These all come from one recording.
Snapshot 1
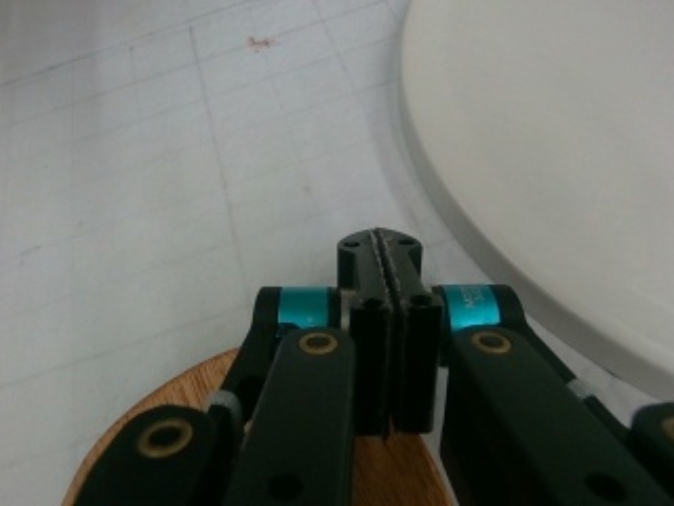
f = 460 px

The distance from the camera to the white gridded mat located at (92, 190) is 14.2 cm.
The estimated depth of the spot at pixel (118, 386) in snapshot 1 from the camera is 11.1 cm.
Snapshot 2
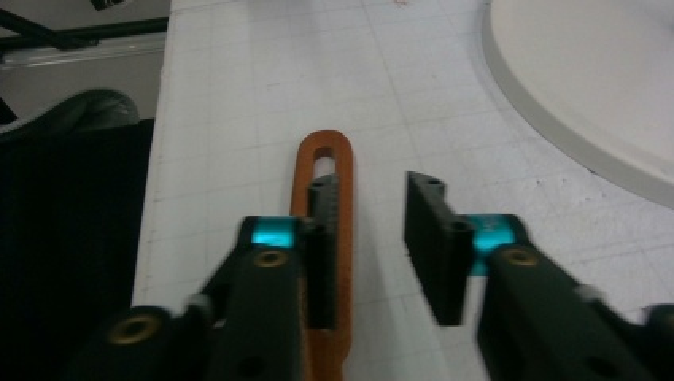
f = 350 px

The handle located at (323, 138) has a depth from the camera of 15.7 cm.
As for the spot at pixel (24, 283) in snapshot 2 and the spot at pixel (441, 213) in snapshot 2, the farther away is the spot at pixel (24, 283) in snapshot 2.
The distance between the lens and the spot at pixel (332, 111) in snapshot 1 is 14.2 cm.
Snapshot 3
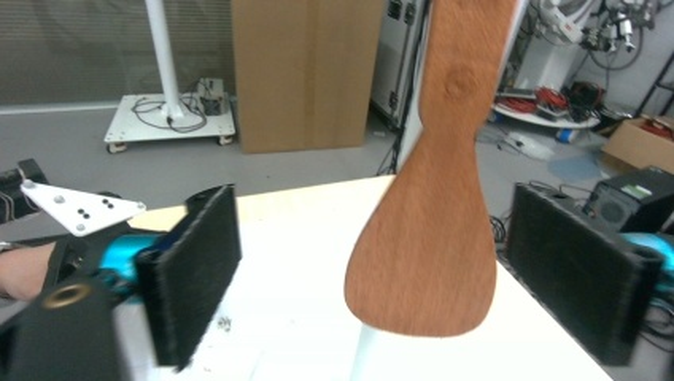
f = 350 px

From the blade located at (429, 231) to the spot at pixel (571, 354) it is 40.3 cm.
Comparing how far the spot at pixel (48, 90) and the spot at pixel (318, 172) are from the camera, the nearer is the spot at pixel (318, 172).
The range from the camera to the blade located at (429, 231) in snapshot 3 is 15.2 cm.
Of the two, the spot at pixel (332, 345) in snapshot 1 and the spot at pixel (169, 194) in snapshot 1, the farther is the spot at pixel (169, 194) in snapshot 1.
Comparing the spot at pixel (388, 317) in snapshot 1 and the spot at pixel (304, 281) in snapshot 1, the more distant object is the spot at pixel (304, 281) in snapshot 1.
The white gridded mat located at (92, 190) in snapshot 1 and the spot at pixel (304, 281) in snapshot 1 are 7.8 cm apart.
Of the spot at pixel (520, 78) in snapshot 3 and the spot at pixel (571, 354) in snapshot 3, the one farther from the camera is the spot at pixel (520, 78) in snapshot 3.
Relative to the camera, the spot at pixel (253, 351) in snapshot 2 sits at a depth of 4.7 cm.
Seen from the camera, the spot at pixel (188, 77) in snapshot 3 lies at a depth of 226.8 cm.
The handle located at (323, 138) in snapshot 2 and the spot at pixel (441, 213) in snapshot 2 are 9.0 cm apart.
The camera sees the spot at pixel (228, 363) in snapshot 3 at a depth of 37.4 cm.
